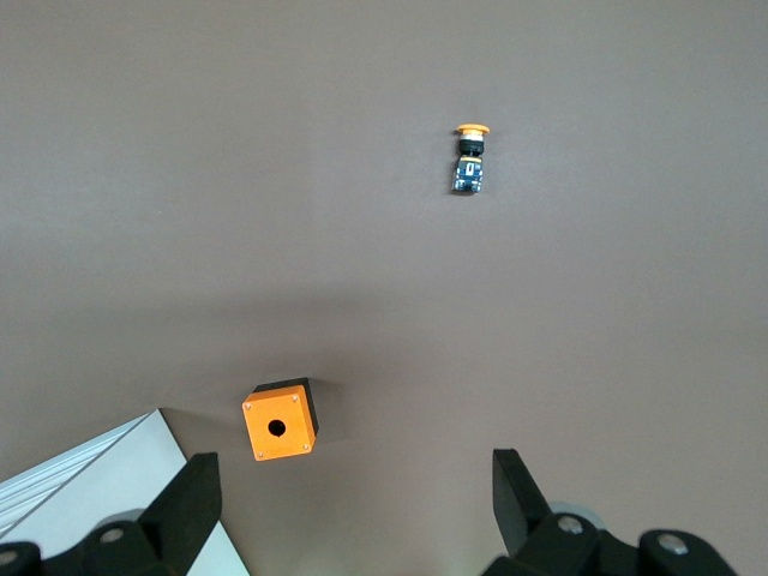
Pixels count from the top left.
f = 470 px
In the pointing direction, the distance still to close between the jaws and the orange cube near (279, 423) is 40.0 cm.
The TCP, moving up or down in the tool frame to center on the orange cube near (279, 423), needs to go 15.3 cm down.
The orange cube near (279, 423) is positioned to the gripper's left.
